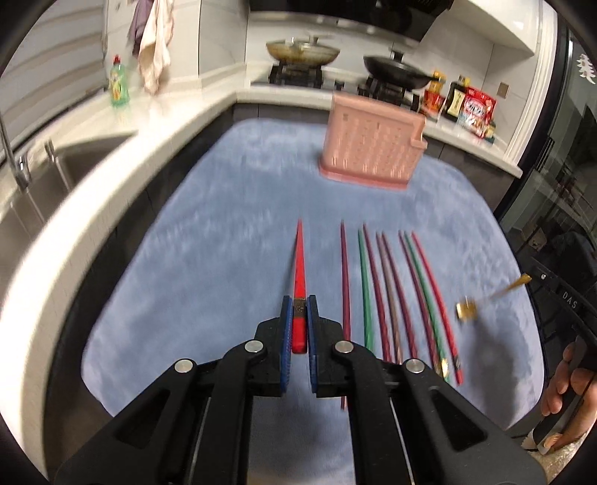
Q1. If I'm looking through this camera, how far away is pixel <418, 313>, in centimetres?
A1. About 24.6 centimetres

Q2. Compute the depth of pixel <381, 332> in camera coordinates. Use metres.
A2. About 0.225 metres

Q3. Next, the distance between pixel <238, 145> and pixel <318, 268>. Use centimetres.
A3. About 33.7 centimetres

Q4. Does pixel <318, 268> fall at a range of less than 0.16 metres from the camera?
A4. No

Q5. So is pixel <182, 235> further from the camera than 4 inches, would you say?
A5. Yes

